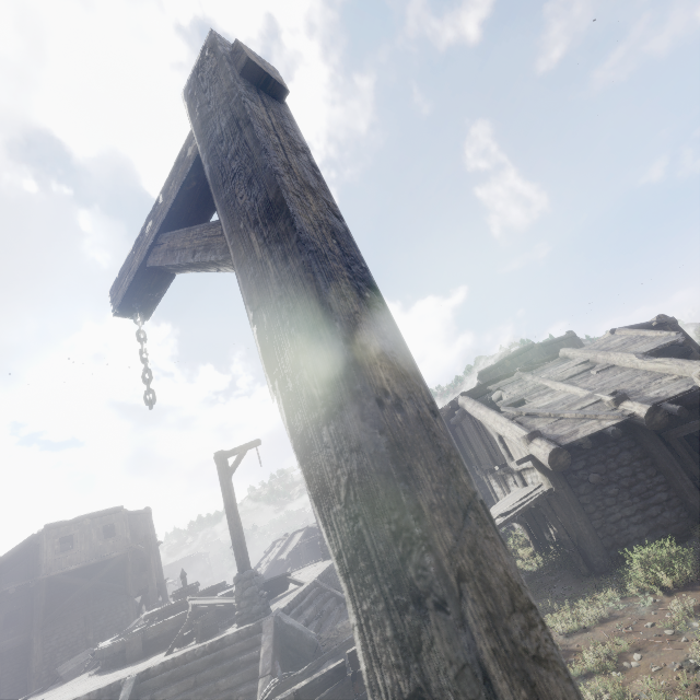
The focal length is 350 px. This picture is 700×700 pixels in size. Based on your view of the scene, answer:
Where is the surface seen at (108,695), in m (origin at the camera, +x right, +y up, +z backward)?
(-5.94, -8.50, -8.62)

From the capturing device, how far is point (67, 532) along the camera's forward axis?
2347cm

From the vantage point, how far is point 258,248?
100 centimetres

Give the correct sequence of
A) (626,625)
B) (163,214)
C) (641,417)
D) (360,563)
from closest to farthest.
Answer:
(360,563)
(163,214)
(626,625)
(641,417)

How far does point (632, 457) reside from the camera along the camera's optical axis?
8.80 m

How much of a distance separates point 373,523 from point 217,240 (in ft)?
3.74

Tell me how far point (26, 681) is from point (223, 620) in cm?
2400

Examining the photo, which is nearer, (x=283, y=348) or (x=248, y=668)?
(x=283, y=348)

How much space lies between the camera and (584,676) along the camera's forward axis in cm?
489

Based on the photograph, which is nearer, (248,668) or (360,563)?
(360,563)

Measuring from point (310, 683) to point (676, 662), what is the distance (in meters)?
4.96

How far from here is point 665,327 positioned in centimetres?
1465

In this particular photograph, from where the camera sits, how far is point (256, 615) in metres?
9.31

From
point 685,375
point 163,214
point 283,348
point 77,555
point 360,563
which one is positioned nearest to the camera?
point 360,563

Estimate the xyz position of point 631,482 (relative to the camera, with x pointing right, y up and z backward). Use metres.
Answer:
(6.91, -3.26, -8.59)

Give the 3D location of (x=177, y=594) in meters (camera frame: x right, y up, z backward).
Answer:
(-6.96, -9.87, -14.13)

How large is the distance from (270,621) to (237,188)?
10456 mm

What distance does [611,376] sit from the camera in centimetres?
1112

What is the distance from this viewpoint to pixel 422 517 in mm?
626

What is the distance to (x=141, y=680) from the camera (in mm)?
8617

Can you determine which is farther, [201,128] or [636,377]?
[636,377]

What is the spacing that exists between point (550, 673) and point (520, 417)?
1167 centimetres

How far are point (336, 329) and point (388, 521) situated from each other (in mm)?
394
